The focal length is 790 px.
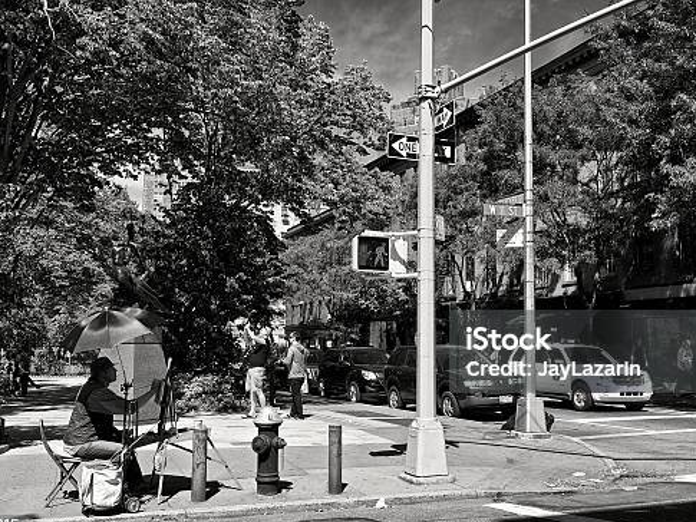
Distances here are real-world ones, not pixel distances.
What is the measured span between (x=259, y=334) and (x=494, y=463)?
10272 mm

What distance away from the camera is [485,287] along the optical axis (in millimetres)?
41325

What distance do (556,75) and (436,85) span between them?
77.1 feet

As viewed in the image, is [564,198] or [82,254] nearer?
[564,198]

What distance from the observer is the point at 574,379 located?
73.7ft

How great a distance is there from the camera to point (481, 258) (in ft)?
112

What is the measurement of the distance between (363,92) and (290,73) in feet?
8.87

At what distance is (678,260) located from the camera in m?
30.6

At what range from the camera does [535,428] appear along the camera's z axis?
604 inches

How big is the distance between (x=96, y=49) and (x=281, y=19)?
7884mm

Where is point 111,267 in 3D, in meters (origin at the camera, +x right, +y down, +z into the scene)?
(-6.67, 0.18, 22.48)

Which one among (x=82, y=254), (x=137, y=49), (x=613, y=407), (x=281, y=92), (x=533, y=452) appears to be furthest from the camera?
(x=82, y=254)

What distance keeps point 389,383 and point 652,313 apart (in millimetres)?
13793

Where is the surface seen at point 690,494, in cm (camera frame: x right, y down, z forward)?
(438, 298, 1001)

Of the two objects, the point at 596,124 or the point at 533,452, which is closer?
the point at 533,452

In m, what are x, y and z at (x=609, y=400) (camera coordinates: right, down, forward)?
(7.30, 3.91, 21.93)

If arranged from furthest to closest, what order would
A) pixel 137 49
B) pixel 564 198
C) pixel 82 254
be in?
pixel 82 254
pixel 564 198
pixel 137 49

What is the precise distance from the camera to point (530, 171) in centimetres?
1573

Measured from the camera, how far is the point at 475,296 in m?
40.1

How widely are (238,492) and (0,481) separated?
3.15m

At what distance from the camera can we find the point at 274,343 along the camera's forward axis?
2676 cm

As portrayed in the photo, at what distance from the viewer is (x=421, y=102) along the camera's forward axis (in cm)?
1104

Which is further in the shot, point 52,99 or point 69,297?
point 69,297
